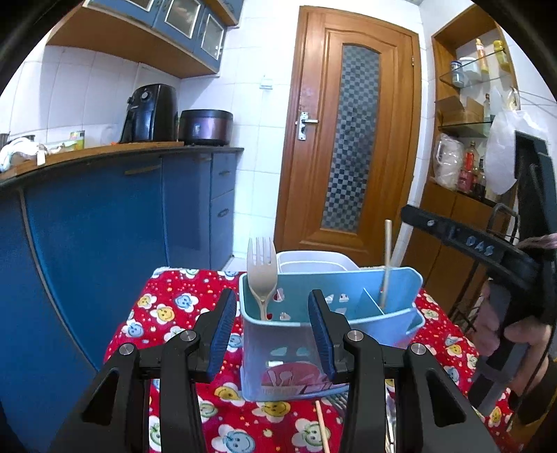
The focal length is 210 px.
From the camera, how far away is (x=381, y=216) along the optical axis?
1.299 metres

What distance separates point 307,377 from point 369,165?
131.5cm

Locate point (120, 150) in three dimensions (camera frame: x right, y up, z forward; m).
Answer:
(-0.358, 0.205, 0.375)

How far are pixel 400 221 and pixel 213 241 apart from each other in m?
1.208

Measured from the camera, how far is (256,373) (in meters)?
0.155

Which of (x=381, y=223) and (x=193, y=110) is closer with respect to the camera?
(x=193, y=110)

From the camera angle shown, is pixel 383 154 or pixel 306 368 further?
pixel 383 154

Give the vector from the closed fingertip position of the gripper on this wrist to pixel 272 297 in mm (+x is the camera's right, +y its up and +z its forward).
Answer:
(-1, -18, 61)

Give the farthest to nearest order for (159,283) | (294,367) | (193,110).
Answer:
(193,110), (159,283), (294,367)

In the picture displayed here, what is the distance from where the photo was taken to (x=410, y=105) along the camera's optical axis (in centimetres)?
97.9

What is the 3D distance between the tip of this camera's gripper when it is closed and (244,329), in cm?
3.7

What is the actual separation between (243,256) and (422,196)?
1.306 meters

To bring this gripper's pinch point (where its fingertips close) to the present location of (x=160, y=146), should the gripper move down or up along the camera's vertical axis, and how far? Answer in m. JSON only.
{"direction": "up", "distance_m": 0.306}

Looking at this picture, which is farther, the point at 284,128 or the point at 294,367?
the point at 284,128

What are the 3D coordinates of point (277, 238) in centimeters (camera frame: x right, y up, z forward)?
(2.6, 0.5, 145.2)

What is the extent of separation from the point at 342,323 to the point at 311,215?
130.5 centimetres

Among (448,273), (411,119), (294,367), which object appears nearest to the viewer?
(294,367)

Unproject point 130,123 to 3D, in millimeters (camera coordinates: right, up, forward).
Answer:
(-584, 466, 635)

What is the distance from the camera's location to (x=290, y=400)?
0.181 m

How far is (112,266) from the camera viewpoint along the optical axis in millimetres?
440

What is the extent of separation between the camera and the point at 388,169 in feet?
3.867

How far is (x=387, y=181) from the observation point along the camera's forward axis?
3.962 feet

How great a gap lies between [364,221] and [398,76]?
41.01 inches

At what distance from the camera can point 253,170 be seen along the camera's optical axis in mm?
1333

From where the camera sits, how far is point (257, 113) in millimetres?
1182

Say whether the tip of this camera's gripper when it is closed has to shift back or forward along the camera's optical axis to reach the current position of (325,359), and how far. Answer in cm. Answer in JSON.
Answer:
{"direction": "back", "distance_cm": 5.6}

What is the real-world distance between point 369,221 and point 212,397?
1372 mm
